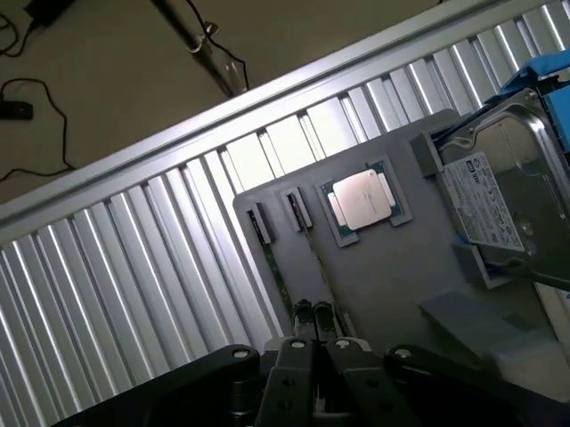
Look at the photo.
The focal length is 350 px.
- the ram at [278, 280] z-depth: 30.3 cm
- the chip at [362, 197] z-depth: 28.5 cm
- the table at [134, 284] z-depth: 32.1 cm
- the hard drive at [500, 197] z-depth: 19.8 cm
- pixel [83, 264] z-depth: 32.7 cm
